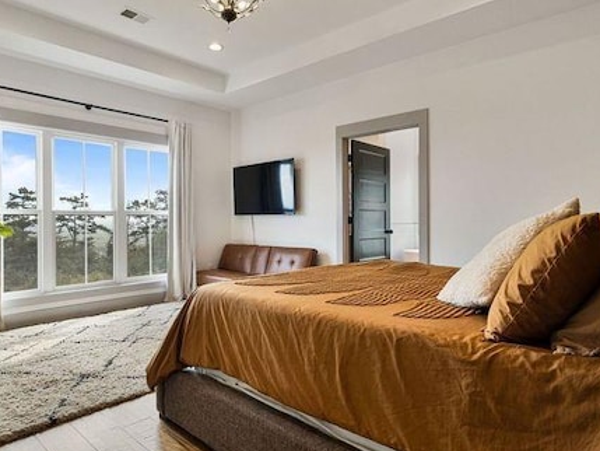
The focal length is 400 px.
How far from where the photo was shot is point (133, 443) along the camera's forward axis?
1.90 meters

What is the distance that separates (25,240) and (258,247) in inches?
103

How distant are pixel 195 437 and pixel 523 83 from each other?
353 cm

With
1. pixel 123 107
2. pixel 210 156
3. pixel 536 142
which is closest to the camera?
pixel 536 142

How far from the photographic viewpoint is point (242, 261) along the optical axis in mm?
5332

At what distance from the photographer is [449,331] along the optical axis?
3.97 ft

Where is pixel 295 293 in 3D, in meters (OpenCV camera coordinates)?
(-0.02, 0.31, 1.81)

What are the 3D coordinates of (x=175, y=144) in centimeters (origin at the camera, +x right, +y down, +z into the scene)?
(-160, -102, 502)

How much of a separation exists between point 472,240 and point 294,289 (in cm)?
231

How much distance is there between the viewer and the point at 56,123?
4.13 metres

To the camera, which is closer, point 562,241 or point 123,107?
point 562,241

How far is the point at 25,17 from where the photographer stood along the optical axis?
334 cm

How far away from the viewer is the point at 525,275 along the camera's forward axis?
113 cm

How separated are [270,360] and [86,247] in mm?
3776

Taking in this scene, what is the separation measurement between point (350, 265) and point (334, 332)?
1.56 metres

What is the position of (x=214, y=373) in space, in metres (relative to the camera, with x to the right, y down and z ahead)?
(-0.41, 0.70, 1.87)

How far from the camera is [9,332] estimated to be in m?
3.60

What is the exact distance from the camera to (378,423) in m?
1.23

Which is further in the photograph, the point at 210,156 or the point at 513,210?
the point at 210,156

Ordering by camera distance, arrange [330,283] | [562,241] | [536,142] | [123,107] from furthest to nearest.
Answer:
[123,107]
[536,142]
[330,283]
[562,241]

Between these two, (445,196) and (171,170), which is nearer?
(445,196)

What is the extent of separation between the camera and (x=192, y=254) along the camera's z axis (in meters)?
5.18

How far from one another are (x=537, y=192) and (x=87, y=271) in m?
4.60
